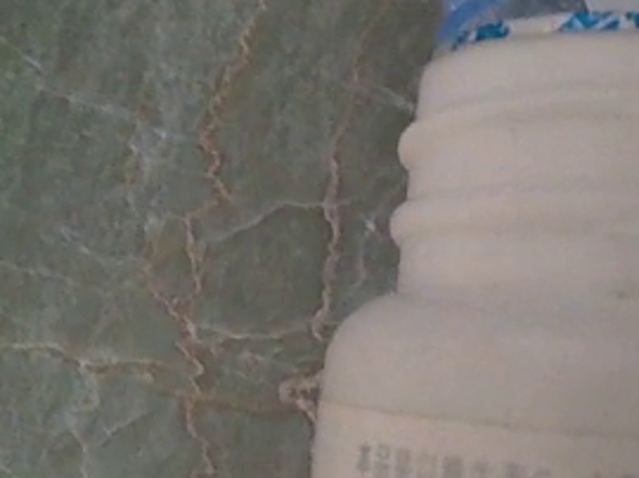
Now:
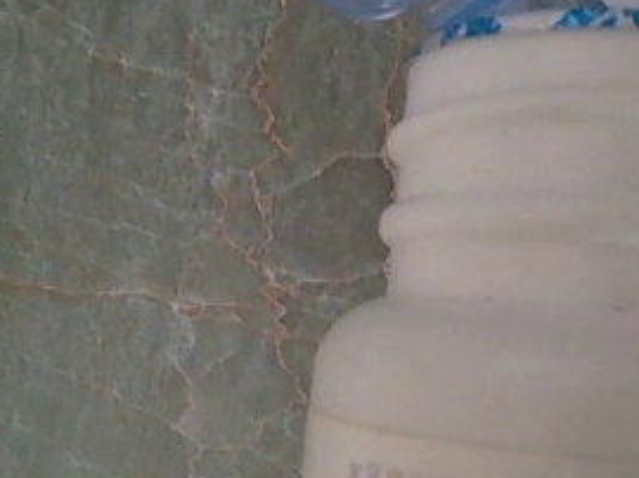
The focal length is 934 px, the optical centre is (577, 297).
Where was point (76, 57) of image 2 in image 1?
[23, 92]
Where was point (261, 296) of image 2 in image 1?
[178, 353]
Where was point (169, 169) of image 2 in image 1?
[101, 212]
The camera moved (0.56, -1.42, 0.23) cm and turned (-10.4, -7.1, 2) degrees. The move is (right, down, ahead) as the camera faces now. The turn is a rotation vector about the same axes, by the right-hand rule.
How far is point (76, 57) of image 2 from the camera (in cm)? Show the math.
In image 1: (23, 92)
Lens distortion: too large to triangulate
Depth: about 10.8 cm
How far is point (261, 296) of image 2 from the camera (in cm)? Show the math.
In image 1: (178, 353)
Lens distortion: small
Corrected for the turn = (178, 353) rotated by (10.4, 7.1, -2) degrees = (307, 195)
Disparity in y = 195 - 296 = -101 px
Pixels from centre = 195 - 297 = -102 px
Depth = (focal length * move down - pixels from centre * move ahead) / disparity = (934 * (-1.42) - (-102) * 0.23) / (-101) = (-1326.28 - (-23.46)) / (-101) = -1302.82 / (-101) = 12.9 cm
